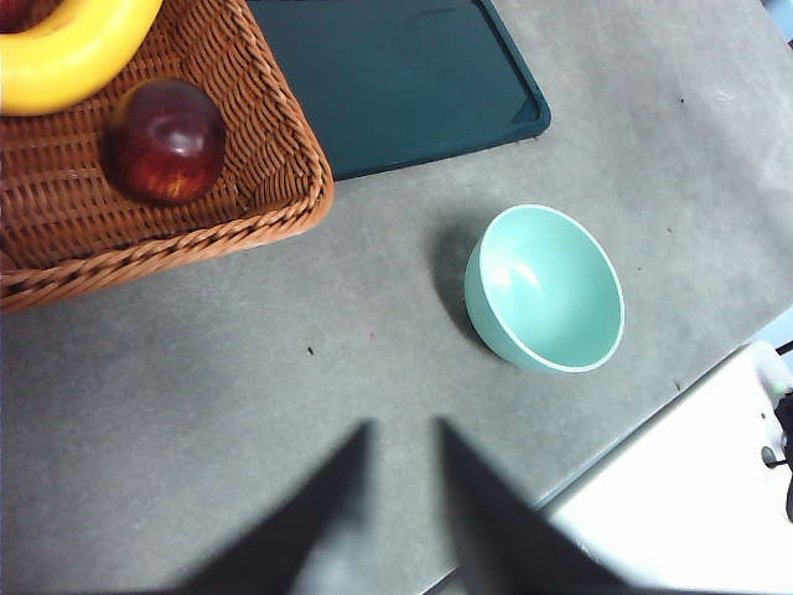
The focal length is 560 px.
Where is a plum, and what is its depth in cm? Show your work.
Location: (167, 139)
Edges: (164, 78), (164, 205)
Size in the image = 205 - 78 = 127 px
Real size ~ 6.4 cm
Distance = focal length * real size / size in the image = 560 * 6.4 / 127 = 28.2 cm
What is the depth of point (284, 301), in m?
0.35
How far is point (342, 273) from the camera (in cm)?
37.2
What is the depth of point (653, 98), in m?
0.62
